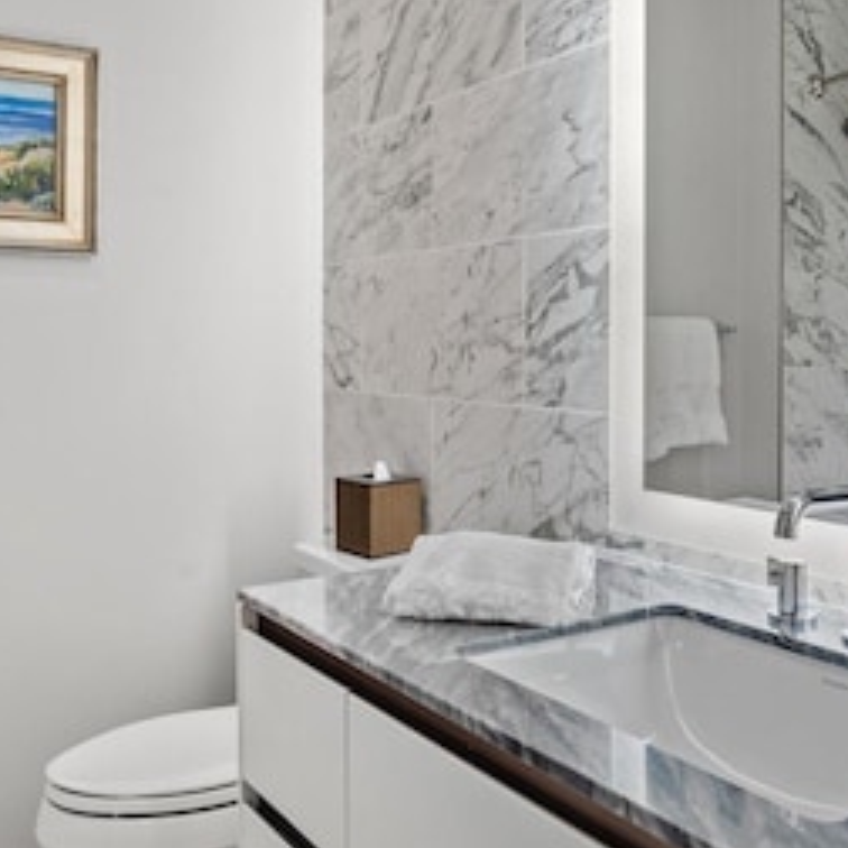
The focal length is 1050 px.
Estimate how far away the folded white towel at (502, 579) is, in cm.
133.6
